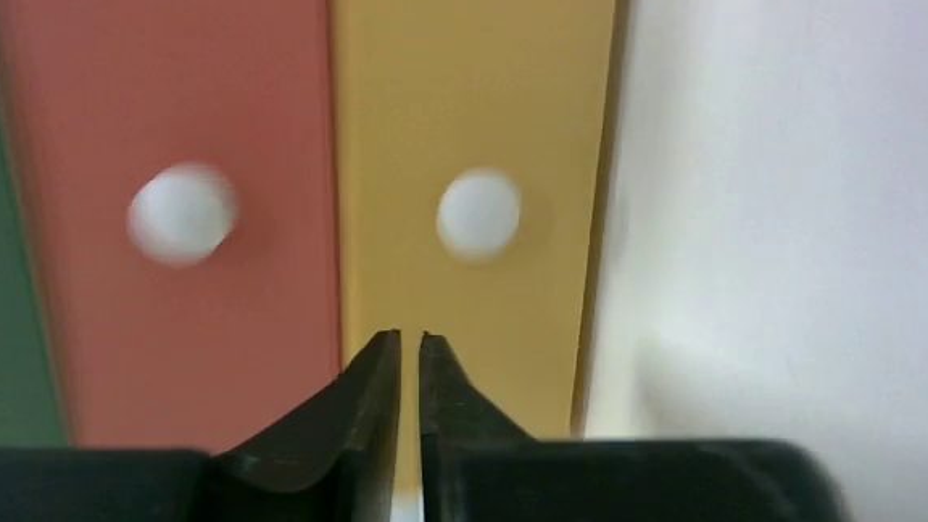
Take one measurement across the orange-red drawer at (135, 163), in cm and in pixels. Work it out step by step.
Physical span ≈ 6.8 cm
Edge pixels: (23, 168), (330, 157)
Apparent span = √((330 - 23)² + (168 - 157)²) = 307 px
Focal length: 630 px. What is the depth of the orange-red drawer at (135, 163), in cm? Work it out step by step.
Distance from the camera = focal length · physical span / apparent span = 630 · 6.8 / 307 = 14.0 cm
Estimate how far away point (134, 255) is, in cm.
15.0
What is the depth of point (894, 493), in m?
0.03
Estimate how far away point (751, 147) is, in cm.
12.2
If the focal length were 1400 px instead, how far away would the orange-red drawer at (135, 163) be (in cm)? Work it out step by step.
Distance from the camera = focal length · physical span / apparent span = 1400 · 6.8 / 307 = 31.0 cm
